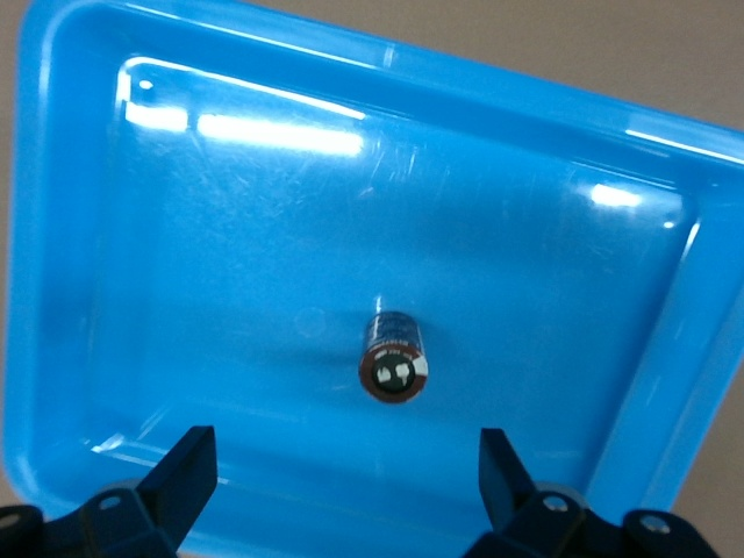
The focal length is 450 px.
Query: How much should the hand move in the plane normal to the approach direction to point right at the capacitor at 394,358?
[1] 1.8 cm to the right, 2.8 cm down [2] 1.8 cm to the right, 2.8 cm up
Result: [2] 1.8 cm to the right, 2.8 cm up
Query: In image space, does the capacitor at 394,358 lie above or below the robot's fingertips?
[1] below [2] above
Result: [2] above
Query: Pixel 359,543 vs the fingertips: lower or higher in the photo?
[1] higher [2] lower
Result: [2] lower
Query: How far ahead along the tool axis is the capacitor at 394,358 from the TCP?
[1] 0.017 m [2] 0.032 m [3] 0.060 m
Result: [2] 0.032 m
